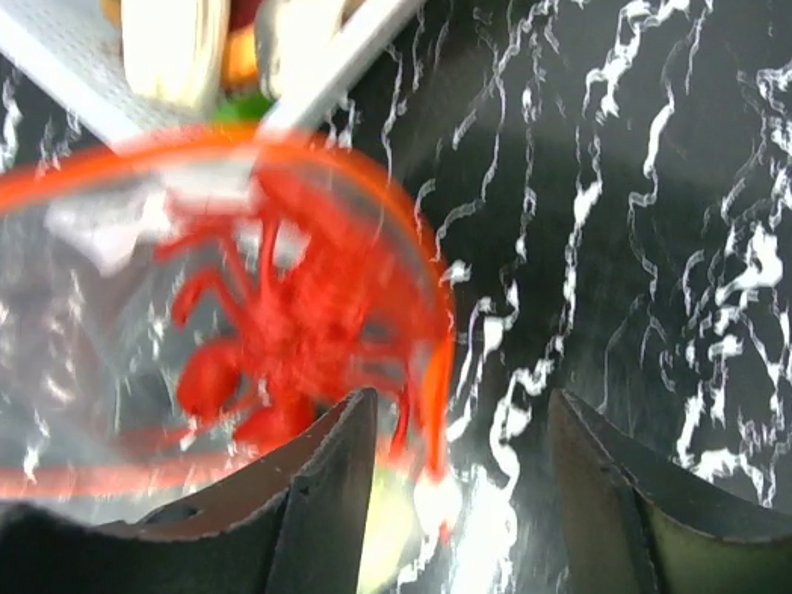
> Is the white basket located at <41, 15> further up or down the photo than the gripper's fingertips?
up
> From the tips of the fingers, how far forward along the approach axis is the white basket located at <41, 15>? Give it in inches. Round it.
12
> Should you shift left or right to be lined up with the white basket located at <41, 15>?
left
